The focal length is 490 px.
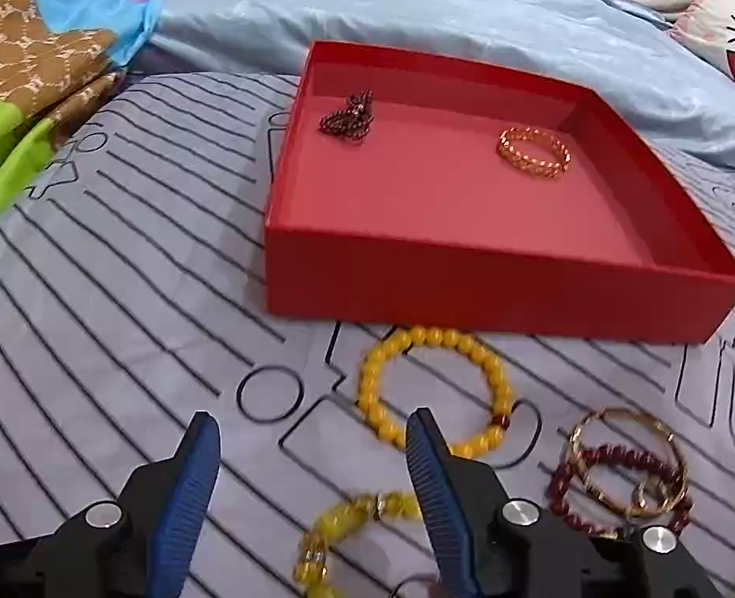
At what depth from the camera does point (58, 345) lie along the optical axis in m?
0.175

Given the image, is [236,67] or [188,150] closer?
[188,150]

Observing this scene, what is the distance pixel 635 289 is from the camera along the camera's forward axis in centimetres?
19.3

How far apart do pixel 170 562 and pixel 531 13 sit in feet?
2.598

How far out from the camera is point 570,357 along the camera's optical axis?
0.697 feet

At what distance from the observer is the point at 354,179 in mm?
284

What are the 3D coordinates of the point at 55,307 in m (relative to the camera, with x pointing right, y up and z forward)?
(-0.140, -0.004, 0.187)

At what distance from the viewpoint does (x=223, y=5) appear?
0.426 m

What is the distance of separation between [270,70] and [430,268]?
376mm

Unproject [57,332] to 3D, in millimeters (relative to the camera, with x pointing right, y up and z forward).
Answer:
(-133, -15, 179)

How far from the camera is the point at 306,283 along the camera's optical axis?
189mm

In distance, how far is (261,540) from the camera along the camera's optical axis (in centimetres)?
14.2

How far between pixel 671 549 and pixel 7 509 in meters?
0.190

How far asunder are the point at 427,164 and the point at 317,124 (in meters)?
0.084

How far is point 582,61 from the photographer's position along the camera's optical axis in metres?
0.480

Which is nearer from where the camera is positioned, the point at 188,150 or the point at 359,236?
the point at 359,236

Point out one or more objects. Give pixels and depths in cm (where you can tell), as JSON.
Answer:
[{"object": "small ring", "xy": [415, 597]}, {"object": "chunkier yellow bracelet", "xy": [380, 578]}, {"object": "round yellow bead bracelet", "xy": [437, 388]}, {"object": "dark red bead strand", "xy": [622, 478]}, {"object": "bed", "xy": [87, 269], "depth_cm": 20.6}, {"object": "gold chain bracelet", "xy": [534, 150]}]

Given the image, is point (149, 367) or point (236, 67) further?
point (236, 67)
